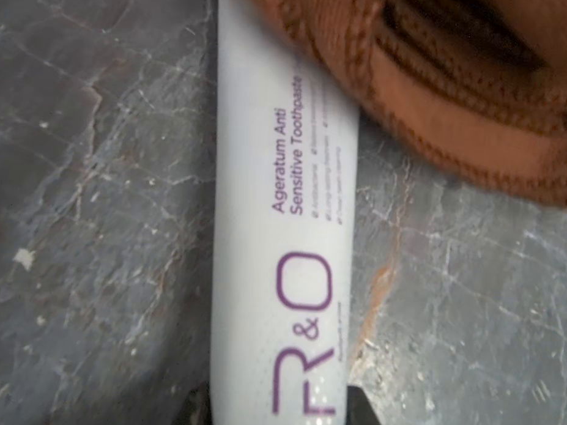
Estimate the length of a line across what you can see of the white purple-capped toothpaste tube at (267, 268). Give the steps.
Physical span: about 3.1 cm
Opposite edges: (214, 267), (350, 271)
Span in pixels = sqrt((350 - 214)^2 + (271 - 267)^2) = 136 px
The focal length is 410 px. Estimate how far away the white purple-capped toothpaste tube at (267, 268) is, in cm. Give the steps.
Distance = focal length * physical span / span in pixels = 410 * 3.1 / 136 = 9.3 cm
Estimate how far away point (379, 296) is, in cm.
11.9
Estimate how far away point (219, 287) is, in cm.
9.3
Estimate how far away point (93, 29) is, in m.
0.117
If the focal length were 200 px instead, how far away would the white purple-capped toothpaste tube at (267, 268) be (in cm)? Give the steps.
Distance = focal length * physical span / span in pixels = 200 * 3.1 / 136 = 4.6 cm
